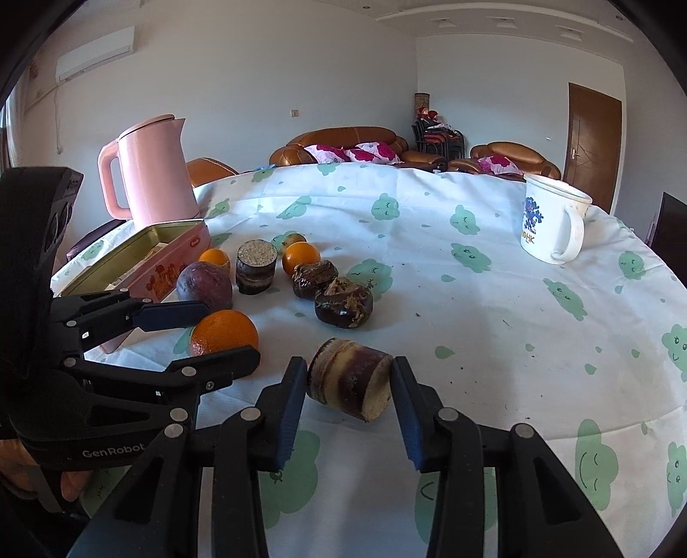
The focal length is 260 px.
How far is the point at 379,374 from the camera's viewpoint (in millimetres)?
108

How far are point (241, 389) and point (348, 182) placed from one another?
0.368 metres

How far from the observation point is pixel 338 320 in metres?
0.180

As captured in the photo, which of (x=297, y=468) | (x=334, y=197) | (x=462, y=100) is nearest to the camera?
(x=297, y=468)

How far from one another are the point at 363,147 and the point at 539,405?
121.26 inches

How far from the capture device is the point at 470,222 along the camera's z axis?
347 millimetres

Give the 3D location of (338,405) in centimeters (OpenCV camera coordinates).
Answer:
(-0.4, 4.9, 11.1)

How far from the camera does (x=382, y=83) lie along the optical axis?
2.925 metres

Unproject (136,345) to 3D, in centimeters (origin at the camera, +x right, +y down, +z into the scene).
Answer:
(-19.0, 4.5, 17.9)

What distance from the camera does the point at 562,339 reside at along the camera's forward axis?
160 mm

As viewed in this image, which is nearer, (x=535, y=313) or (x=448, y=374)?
(x=448, y=374)

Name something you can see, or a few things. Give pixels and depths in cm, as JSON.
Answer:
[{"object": "white mug", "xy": [554, 223], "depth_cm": 22.5}, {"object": "pink kettle", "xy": [153, 171], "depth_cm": 32.2}]

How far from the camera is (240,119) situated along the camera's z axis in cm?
204.7

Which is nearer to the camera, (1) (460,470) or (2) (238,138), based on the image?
(1) (460,470)

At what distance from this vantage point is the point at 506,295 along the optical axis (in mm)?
209

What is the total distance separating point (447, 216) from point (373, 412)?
0.328m

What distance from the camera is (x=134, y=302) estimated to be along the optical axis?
0.129m

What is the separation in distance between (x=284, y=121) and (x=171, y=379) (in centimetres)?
305.4
